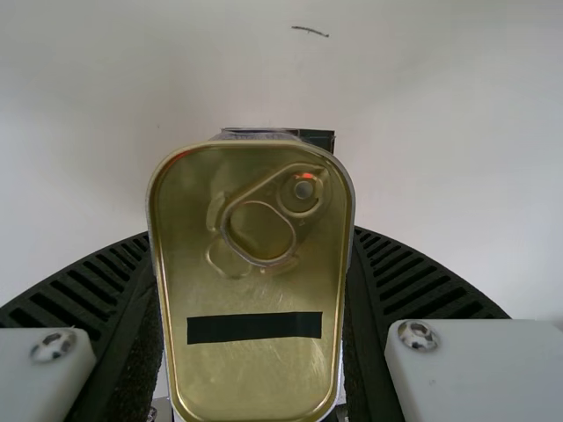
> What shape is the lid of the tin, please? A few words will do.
A rectangle with rounded corners
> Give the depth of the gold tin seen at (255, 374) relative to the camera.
105 mm
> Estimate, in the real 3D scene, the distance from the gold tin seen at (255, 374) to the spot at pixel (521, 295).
294 mm
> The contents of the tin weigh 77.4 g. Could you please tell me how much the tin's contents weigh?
The tin's contents weigh 77.4 g.
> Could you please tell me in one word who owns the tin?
Unknown
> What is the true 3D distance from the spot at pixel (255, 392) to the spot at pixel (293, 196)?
62 mm
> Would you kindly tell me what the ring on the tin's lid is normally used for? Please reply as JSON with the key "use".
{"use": "pulling the lid open"}
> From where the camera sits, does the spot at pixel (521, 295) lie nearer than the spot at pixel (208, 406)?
no
